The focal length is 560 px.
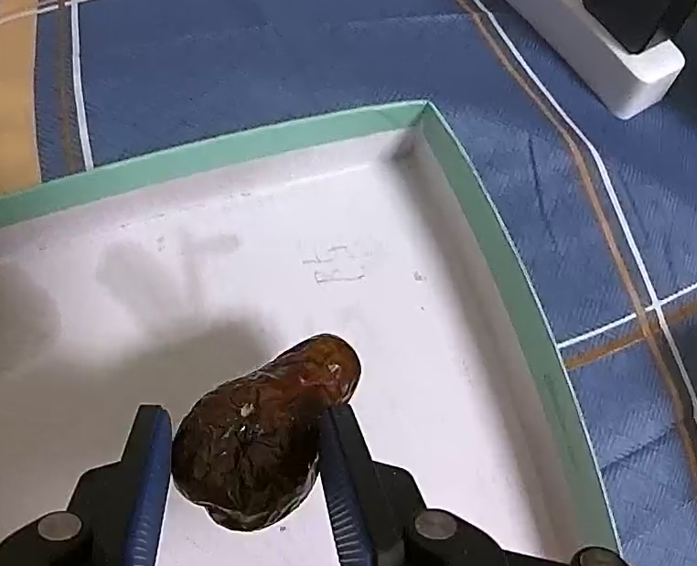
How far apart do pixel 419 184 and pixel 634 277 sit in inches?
3.76

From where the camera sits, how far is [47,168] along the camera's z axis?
189 mm

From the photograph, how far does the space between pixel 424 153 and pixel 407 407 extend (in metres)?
0.090

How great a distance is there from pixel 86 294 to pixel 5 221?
39mm

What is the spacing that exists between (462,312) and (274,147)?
0.279 feet

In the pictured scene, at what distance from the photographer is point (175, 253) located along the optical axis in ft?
0.614

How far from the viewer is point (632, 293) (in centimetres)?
20.3

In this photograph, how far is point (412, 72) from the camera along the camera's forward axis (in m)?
0.232

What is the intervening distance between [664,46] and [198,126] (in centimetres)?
22.7

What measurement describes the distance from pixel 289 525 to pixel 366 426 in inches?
1.52

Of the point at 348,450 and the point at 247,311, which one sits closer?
the point at 348,450

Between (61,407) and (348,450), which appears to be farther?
(61,407)

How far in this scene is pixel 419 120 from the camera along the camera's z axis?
0.640 feet

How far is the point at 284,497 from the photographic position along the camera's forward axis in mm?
114

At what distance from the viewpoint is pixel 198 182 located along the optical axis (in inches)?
7.33

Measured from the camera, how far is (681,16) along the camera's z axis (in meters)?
0.209

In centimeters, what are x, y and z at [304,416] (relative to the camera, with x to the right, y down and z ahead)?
(-0.9, 2.9, 12.1)

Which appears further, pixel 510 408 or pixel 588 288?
pixel 588 288

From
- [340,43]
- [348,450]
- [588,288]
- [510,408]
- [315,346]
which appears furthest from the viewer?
[340,43]

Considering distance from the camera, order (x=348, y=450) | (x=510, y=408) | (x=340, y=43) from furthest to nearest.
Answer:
1. (x=340, y=43)
2. (x=510, y=408)
3. (x=348, y=450)

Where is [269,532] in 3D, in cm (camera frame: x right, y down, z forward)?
(-2.1, 7.5, 15.6)

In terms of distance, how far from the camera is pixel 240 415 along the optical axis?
0.381 feet

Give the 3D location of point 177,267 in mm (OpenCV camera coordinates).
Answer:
(-58, -5, 186)
